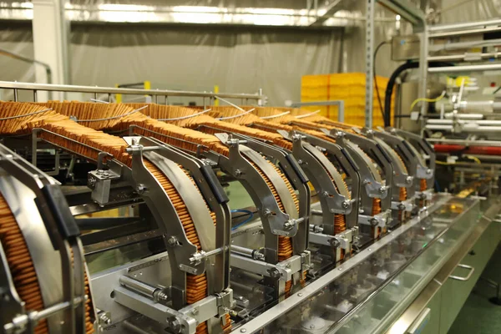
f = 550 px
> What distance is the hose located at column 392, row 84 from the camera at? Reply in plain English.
I'd say 4.89 m.
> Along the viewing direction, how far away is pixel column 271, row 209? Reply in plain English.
Roughly 2.64 m from the viewpoint.
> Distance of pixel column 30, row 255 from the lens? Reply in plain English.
Its depth is about 2.12 m.
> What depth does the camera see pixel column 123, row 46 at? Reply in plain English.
Looks like 6.16 m.
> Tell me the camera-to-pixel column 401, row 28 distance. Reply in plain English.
I'd estimate 6.21 m.
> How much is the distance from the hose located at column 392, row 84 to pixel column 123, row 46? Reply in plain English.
Close to 3.03 m.
